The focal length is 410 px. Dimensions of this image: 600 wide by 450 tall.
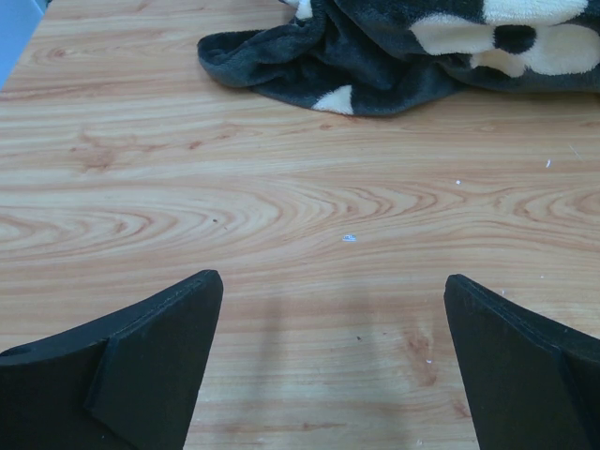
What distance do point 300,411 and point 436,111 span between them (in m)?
0.223

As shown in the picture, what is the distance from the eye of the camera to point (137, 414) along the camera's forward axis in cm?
9.7

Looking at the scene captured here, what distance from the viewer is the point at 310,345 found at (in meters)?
0.214

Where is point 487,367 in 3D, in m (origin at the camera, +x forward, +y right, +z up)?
(0.106, 0.051, -0.039)

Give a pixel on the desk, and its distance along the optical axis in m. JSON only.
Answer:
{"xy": [206, 187], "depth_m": 0.277}

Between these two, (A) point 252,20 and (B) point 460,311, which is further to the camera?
(A) point 252,20

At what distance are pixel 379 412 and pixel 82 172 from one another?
25.2 centimetres

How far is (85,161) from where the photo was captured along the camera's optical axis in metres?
0.301

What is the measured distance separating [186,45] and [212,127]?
0.106 meters

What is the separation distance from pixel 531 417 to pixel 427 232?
0.166 meters

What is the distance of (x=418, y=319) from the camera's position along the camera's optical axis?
0.214m

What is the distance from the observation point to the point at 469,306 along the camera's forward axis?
12.1 cm

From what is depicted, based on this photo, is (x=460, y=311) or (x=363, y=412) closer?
(x=460, y=311)

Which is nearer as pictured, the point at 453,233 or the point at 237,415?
the point at 237,415

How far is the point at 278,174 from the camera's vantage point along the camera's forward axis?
277 mm

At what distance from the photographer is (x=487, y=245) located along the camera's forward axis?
0.763 feet

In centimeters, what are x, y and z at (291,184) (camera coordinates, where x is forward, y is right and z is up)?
(27.1, -0.5, 2.7)

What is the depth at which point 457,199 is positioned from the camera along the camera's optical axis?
251mm
